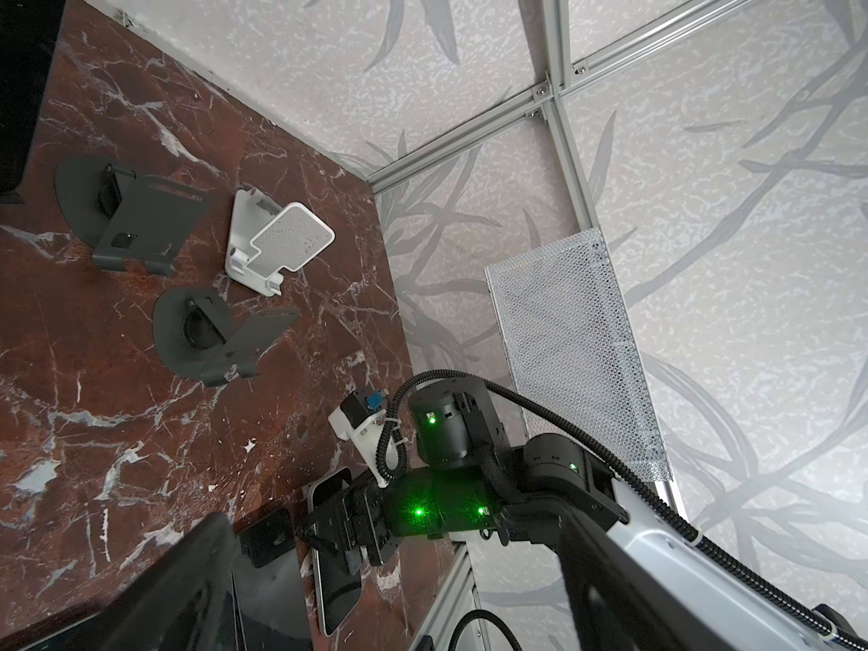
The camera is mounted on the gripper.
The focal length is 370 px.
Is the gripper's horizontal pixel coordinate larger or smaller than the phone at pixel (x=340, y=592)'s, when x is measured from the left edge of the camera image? larger
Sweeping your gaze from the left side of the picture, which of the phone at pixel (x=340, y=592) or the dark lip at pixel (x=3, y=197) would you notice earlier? the dark lip
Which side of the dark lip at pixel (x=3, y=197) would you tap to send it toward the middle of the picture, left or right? left
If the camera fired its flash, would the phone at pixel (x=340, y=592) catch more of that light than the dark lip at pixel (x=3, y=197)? no
